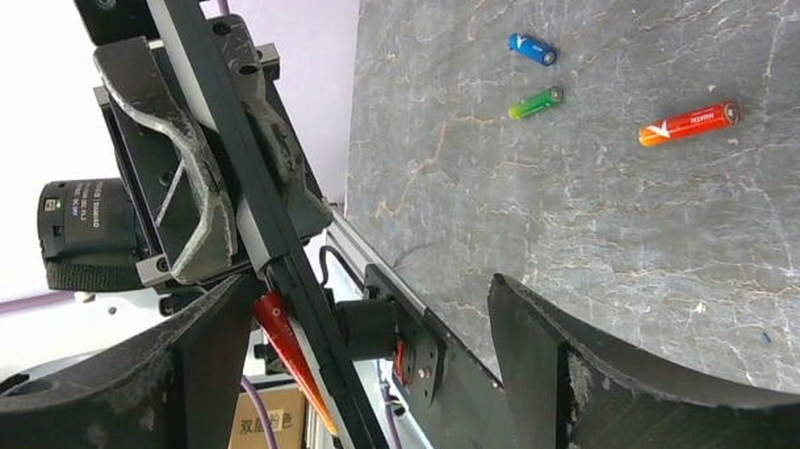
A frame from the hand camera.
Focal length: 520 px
- The distance from the gripper fingertips to the orange battery at (269, 310) is what? Measure in centimetres.
- 2.9 cm
- Approach-axis distance from fingertips to the orange-red battery at (723, 116), please. Measure in centimetres.
- 8.2 cm
- how far left-right is the blue battery at (530, 47) relative to the hand
Measure in centimetres.
- 10.1 cm right
- In the direction the gripper is pointing, how far off is the blue battery at (530, 47)? Measure in centimetres.
- 20.6 cm
